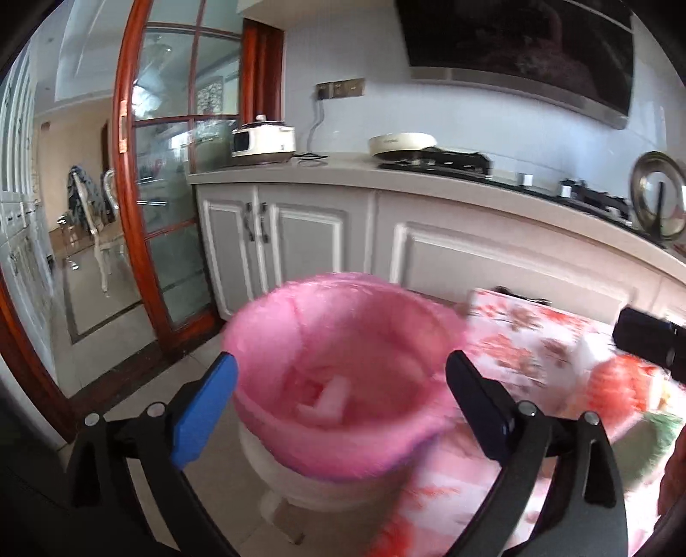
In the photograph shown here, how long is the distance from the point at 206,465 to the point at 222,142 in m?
1.427

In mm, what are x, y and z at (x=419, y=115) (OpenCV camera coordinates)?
(318, -686, 901)

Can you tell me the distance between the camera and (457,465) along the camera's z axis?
0.188 metres

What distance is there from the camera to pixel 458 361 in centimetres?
10.0

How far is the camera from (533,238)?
0.418 meters

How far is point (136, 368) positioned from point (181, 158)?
102.8cm

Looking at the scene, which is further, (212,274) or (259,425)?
(212,274)

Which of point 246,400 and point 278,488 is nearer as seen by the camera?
point 246,400

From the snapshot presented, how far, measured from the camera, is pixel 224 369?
99 mm

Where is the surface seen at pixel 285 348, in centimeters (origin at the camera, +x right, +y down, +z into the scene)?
(-7.8, 9.0, 35.0)

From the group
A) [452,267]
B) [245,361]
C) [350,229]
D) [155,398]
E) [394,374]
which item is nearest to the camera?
[245,361]

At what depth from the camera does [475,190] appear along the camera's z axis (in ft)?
1.399

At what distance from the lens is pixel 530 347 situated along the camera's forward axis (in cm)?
32.5

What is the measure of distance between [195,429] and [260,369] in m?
0.245

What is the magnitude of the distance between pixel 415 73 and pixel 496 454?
111.4 cm

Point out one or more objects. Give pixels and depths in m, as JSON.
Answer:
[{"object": "pink bag", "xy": [343, 326], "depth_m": 0.377}, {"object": "white bin", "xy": [309, 476], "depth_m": 0.205}]

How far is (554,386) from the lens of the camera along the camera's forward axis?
0.251m

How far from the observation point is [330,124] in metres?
1.108
